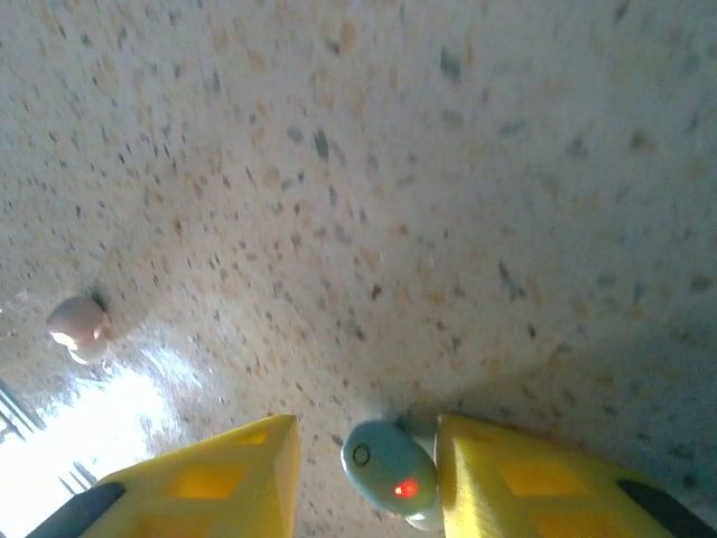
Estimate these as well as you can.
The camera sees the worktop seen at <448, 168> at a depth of 6.8 centimetres.
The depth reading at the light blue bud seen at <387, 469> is 8.9 centimetres.
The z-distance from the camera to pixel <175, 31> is 8.5 centimetres.
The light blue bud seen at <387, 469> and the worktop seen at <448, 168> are 6.0 centimetres apart.
